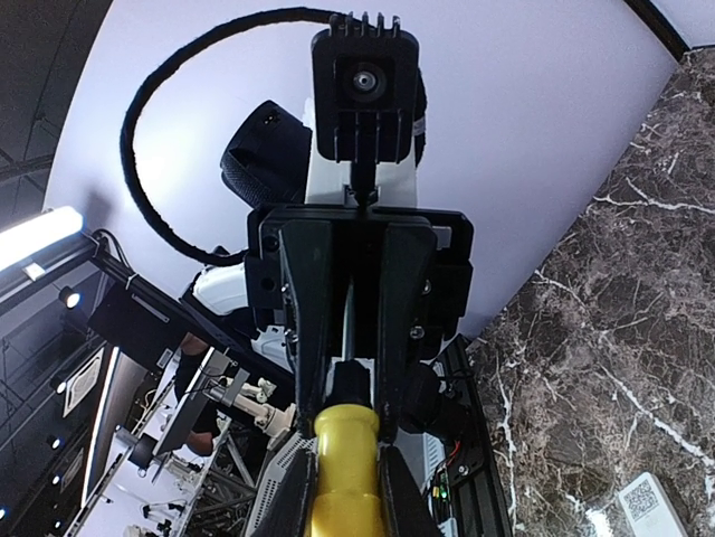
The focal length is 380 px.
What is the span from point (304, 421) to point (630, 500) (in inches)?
12.32

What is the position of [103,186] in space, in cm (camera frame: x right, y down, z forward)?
(-48.9, -16.7, 65.0)

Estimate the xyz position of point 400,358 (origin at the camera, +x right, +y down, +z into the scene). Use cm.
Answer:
(1.5, 2.6, 10.8)

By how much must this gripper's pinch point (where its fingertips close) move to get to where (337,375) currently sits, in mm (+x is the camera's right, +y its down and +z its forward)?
(-3, -21, 15)

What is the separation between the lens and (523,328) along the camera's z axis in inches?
21.40

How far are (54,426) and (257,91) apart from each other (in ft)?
17.519

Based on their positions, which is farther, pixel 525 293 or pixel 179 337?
pixel 179 337

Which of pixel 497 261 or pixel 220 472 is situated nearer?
pixel 497 261

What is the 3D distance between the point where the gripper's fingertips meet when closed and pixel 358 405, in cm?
1.7

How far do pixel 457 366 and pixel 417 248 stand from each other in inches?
22.32

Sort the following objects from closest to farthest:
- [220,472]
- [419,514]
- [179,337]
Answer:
1. [419,514]
2. [179,337]
3. [220,472]

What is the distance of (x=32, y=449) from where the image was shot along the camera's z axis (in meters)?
3.298

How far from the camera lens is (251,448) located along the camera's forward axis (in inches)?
137.50

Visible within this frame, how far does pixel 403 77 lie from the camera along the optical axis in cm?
11.5

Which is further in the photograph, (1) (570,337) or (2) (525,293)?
(2) (525,293)

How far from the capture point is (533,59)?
514 mm

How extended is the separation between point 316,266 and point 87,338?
5231 millimetres

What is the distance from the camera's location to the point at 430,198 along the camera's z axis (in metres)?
0.618

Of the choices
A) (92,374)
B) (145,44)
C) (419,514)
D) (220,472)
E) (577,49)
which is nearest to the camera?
(419,514)

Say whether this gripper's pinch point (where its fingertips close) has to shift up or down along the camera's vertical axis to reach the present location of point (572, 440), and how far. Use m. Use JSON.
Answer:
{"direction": "down", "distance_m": 0.132}

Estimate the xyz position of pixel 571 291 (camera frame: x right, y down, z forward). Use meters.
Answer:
(0.320, 0.031, 0.482)

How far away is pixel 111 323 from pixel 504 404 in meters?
0.833

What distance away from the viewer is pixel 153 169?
62.9cm

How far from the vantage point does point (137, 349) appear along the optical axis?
32.36 inches

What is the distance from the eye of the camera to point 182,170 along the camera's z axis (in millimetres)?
625

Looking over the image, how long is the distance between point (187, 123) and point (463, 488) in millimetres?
712

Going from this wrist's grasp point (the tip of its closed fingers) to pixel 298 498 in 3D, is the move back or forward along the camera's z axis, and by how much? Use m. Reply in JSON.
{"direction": "back", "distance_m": 0.026}
